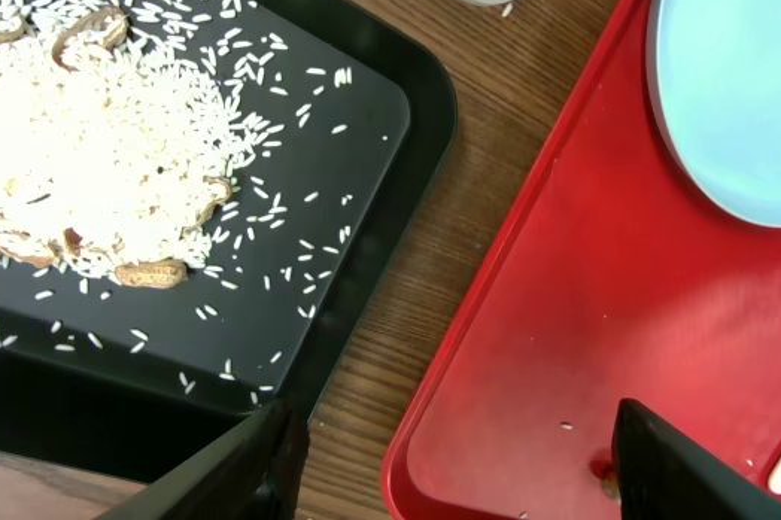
### in this photo, which way does the black tray located at (82, 414) have to slide to end up at the red tray located at (643, 298): right or left?
right

### Going by the picture alone, is the black tray located at (82, 414) up or down from the red tray located at (643, 298)? One word.
down

